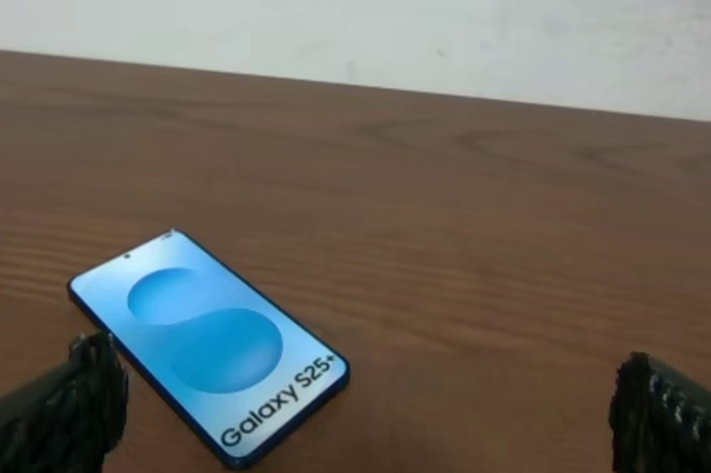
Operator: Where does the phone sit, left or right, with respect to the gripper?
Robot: left
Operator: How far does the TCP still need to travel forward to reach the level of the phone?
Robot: around 0.145 m
